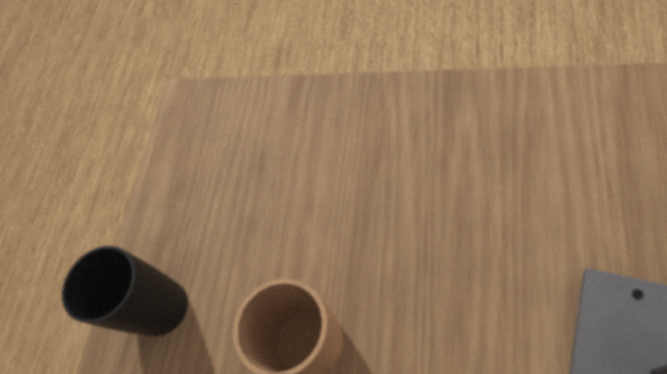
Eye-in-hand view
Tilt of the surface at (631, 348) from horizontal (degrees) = 0
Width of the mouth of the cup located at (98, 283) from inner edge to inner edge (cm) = 4
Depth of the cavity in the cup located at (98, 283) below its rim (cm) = 6
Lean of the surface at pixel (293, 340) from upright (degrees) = 90
